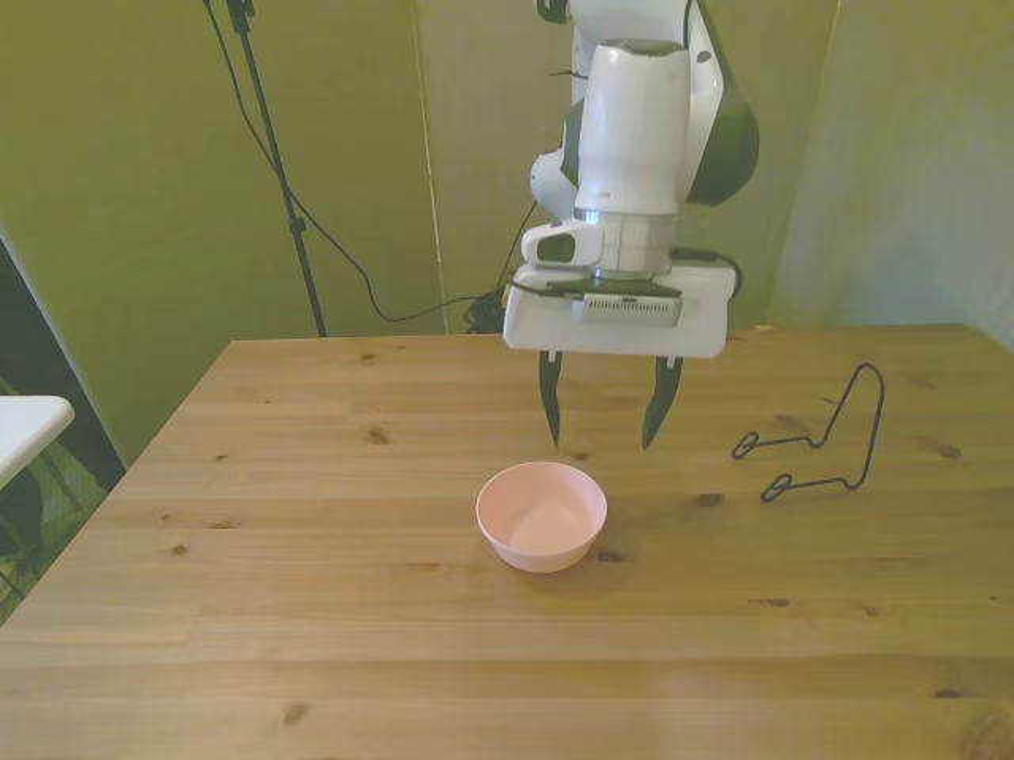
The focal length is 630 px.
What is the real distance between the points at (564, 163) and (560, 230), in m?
0.074
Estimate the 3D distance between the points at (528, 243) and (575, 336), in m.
0.094
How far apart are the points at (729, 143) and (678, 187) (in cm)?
5.5
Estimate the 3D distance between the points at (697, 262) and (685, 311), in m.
0.044
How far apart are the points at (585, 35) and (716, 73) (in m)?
0.177
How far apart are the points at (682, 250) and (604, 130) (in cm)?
12.6
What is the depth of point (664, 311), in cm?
54.7
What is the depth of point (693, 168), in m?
0.562
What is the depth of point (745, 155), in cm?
55.6
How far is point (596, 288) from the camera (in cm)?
54.2
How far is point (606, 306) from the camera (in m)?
0.549
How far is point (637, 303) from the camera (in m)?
0.548
